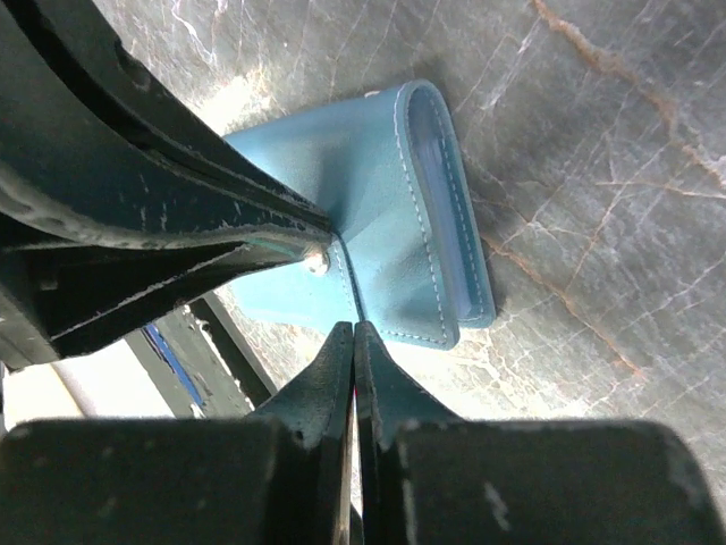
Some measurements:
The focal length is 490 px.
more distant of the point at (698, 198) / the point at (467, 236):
the point at (467, 236)
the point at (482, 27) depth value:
11.7 centimeters
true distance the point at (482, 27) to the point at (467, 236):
5.2 centimeters
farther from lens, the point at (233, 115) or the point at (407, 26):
the point at (233, 115)
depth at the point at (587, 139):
11.3 centimeters
